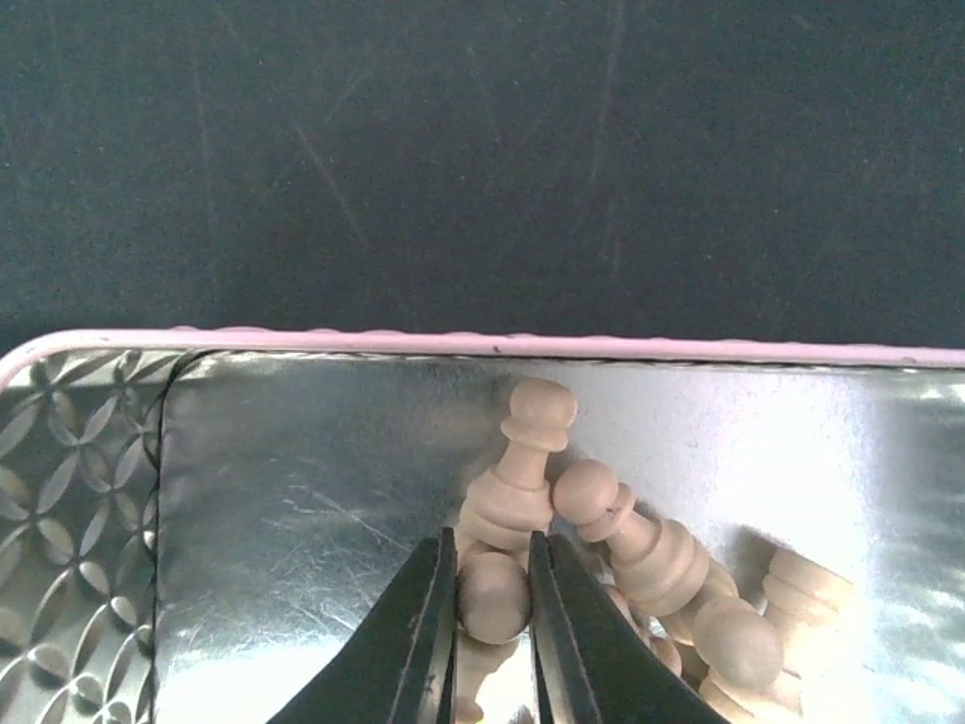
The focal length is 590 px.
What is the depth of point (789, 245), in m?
0.119
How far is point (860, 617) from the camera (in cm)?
11.6
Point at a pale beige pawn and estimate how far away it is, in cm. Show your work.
Pixel: (658, 561)
Edge pixels: (564, 472), (690, 598)
Size in the image = √((690 - 564)² + (598 - 472)²) = 178 px
Physical size ≈ 3.0 cm
Depth = focal length · physical size / size in the image = 590 · 3.0 / 178 = 9.9 cm
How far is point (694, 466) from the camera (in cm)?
11.5
